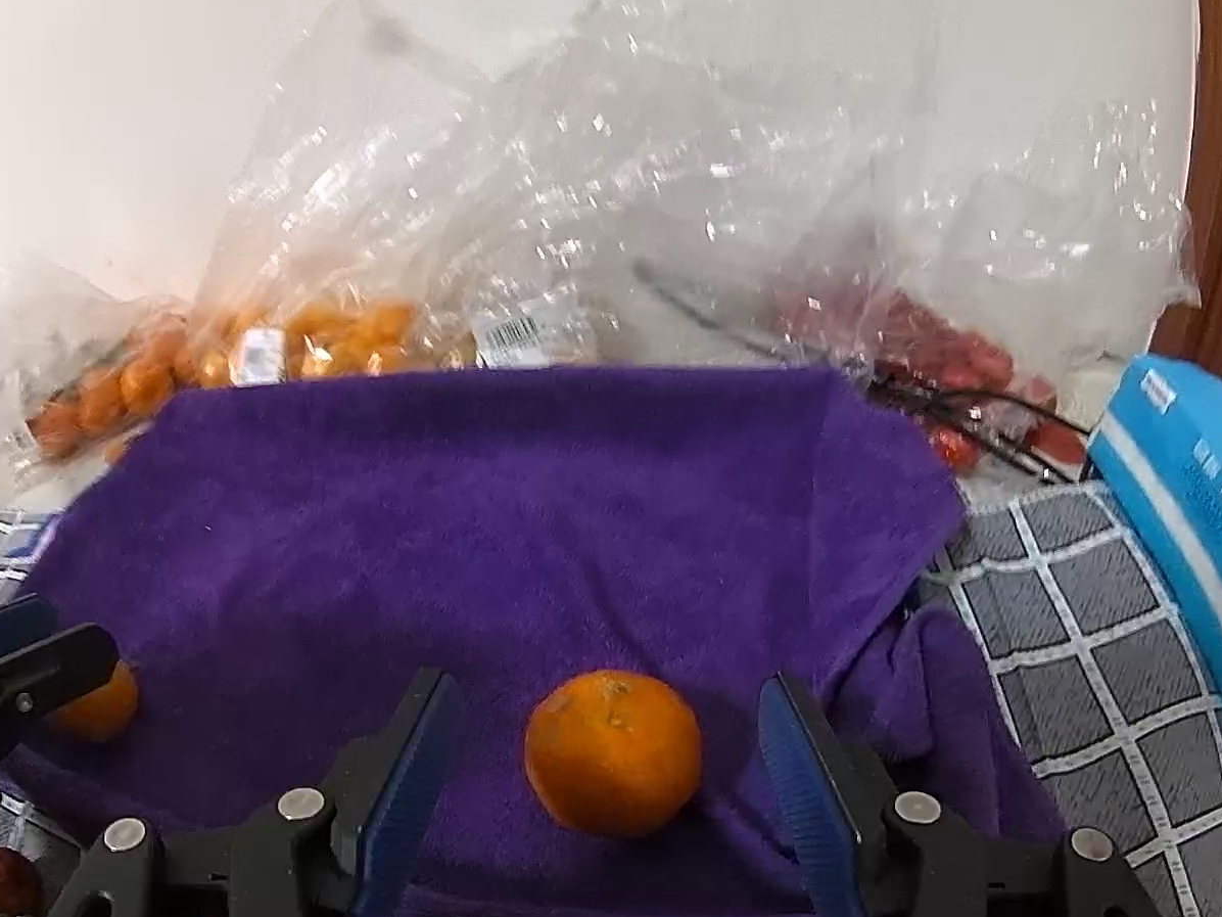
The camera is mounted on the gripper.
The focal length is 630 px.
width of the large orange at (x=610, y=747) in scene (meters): 0.041
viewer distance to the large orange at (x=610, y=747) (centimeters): 13.3
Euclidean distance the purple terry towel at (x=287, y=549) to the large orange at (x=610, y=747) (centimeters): 16.5
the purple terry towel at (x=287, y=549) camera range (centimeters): 22.8
